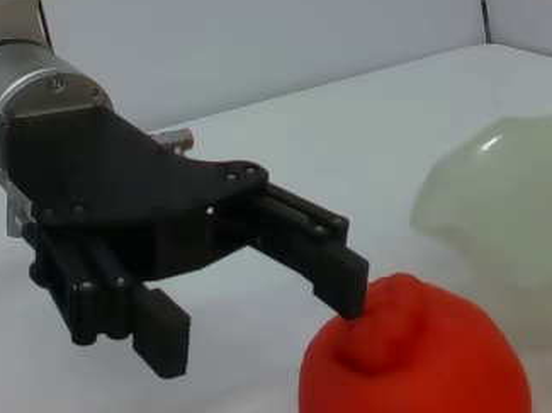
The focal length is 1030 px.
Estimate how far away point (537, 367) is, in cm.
43.2
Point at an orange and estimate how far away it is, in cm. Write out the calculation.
Location: (418, 396)
Endpoints: (299, 377), (527, 377)
Span in the image = 527 - 299 = 228 px
True span: about 8.2 cm
Distance = focal length * true span / span in the image = 1030 * 8.2 / 228 = 37.0 cm
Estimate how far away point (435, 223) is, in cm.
47.8
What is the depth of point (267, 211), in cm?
35.8
